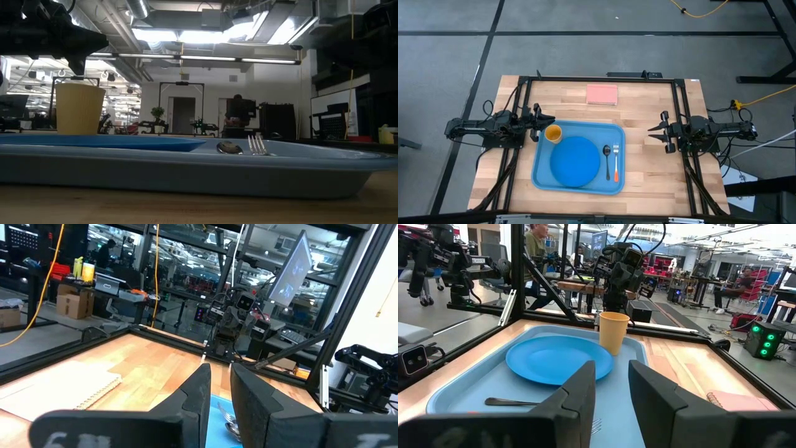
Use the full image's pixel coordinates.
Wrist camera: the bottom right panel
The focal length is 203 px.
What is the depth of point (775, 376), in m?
2.729
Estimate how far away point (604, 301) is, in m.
0.736
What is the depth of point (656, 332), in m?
0.761
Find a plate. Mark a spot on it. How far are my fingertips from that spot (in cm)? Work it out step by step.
Where the fingertips would meet: at (616, 371), depth ≈ 10.9 cm
Plate: at (558, 358), depth ≈ 50.4 cm
Ahead = object depth − fingertip depth = 50.4 − 10.9 = 39.5 cm
Right of the fingertips ≈ -10.5 cm
Down from the fingertips ≈ 3.6 cm
Straight-line distance = √(ahead² + right² + down²) = √(39.5² + (-10.5)² + 3.6²) = 41.0 cm
